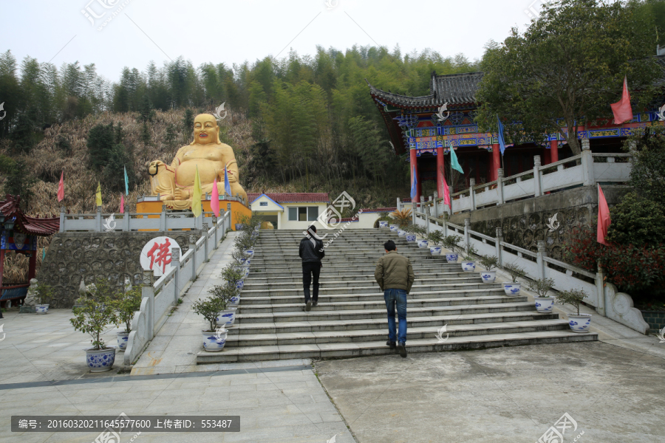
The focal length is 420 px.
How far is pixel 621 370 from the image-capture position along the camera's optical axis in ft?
14.5

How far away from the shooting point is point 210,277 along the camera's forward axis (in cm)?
815

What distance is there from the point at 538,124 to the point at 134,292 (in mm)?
9206

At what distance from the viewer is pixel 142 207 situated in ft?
51.3

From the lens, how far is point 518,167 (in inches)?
697

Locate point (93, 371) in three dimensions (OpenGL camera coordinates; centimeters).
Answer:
(-274, -173, -488)

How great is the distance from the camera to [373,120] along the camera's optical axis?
27984mm

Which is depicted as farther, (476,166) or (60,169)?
(60,169)

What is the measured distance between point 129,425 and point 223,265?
5.95 metres

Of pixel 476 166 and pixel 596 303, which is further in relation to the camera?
pixel 476 166

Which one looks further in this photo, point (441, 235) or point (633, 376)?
point (441, 235)

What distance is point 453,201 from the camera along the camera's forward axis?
1316cm

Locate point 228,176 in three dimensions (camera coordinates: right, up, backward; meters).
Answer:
(-3.95, 1.70, -16.14)

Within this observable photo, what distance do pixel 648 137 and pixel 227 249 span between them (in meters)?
8.89

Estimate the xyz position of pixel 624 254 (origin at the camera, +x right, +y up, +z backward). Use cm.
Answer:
(446, -50, -648)

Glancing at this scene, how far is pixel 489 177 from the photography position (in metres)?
17.3

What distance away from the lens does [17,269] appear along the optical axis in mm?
15914

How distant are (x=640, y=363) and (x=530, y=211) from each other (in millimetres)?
4947

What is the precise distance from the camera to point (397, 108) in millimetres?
15680

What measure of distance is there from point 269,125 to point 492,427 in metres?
28.9

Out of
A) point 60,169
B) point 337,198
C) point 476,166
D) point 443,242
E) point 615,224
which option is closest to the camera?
point 615,224

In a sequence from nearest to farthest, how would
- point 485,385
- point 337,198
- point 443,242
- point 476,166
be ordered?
point 485,385 < point 443,242 < point 476,166 < point 337,198

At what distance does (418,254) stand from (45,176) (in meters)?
31.8
